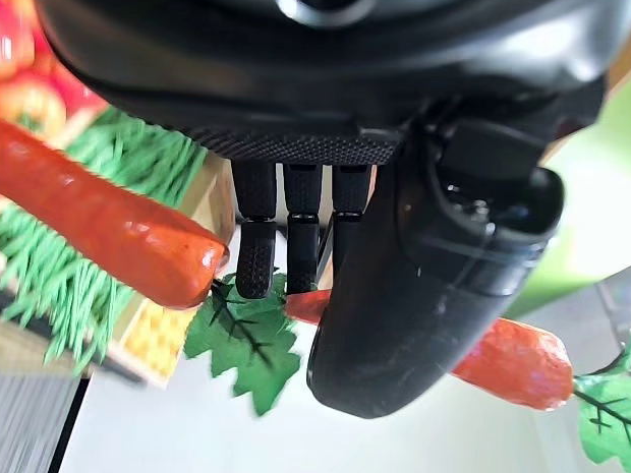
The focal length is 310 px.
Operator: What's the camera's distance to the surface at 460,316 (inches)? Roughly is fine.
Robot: It's roughly 2 inches from the lens.
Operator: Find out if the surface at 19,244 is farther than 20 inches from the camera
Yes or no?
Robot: No.
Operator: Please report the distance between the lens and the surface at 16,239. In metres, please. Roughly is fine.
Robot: Somewhere near 0.32 metres.
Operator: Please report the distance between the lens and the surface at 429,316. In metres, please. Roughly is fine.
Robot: Maybe 0.06 metres.
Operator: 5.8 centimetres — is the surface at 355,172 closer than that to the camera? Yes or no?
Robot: No.
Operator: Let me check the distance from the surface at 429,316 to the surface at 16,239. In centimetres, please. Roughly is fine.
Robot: Best guess: 41 centimetres.
